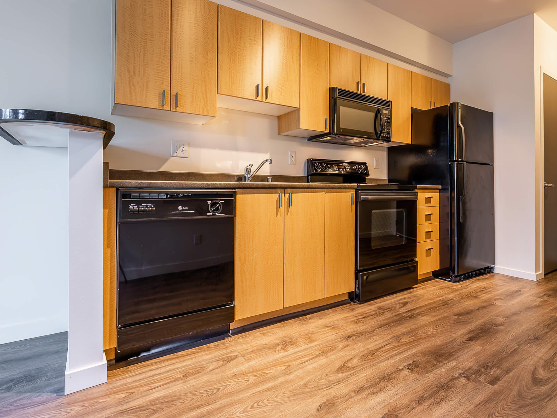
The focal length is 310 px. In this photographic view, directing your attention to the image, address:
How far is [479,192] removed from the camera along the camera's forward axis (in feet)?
10.5

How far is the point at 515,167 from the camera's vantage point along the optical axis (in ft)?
10.5

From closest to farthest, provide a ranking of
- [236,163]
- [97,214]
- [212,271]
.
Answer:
[97,214] < [212,271] < [236,163]

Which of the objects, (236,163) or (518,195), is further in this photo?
(518,195)

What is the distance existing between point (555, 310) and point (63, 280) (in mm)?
3475

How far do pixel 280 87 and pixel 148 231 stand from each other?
58.1 inches

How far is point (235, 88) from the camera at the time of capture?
2.17m

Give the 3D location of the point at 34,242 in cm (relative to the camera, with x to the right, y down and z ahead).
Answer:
(-148, 20, 190)

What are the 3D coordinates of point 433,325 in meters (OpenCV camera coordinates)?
(1.04, 0.78, 2.03)

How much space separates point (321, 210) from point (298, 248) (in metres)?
0.34

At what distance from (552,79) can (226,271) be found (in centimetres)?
406

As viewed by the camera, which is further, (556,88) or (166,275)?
(556,88)

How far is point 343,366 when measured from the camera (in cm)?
155

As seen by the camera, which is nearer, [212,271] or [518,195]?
[212,271]

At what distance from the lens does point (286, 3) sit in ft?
8.09

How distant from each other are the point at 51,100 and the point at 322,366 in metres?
2.20

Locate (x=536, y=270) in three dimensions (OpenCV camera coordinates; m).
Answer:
(2.65, 0.63, 3.08)

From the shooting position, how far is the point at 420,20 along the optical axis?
3.26 metres

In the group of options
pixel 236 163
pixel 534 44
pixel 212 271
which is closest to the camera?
pixel 212 271

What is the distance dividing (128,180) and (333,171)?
190 centimetres

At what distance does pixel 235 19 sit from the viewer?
2151mm

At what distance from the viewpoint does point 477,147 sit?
10.4ft

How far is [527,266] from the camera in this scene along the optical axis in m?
3.12
